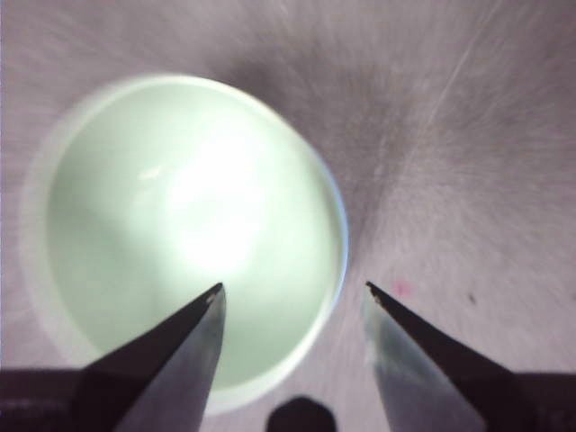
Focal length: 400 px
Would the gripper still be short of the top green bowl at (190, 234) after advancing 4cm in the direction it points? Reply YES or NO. YES
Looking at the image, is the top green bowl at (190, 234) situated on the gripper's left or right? It's left for the top green bowl at (190, 234).
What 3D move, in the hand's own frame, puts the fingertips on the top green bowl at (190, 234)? It's 6.0cm to the left, 2.2cm down and 9.8cm forward.
